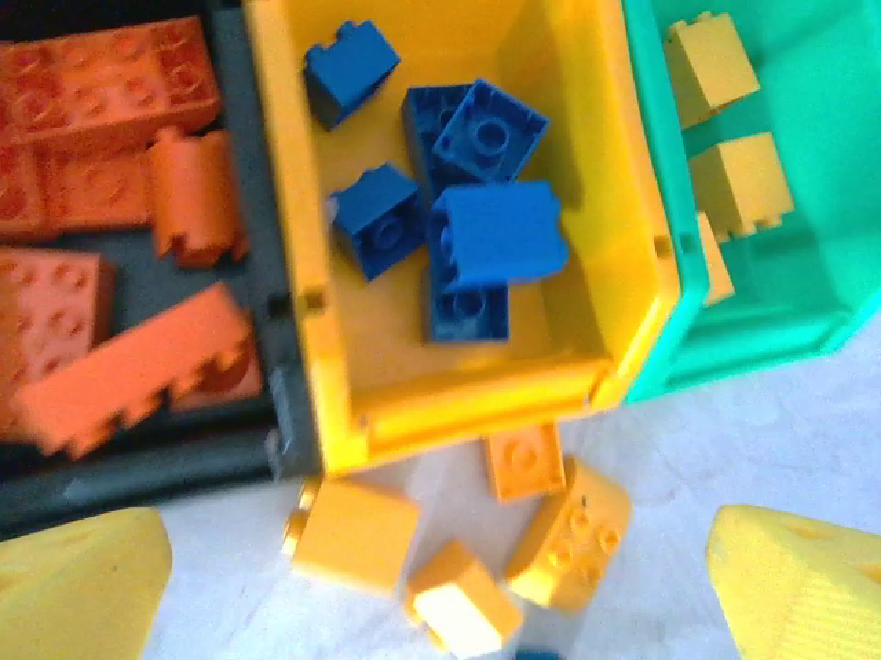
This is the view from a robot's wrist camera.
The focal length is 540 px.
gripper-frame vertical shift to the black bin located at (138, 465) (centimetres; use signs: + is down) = 3.8
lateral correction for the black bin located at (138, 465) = left
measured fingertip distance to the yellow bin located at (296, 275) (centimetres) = 8.2
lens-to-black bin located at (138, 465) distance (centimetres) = 16.7
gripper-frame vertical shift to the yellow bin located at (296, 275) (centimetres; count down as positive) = -2.2
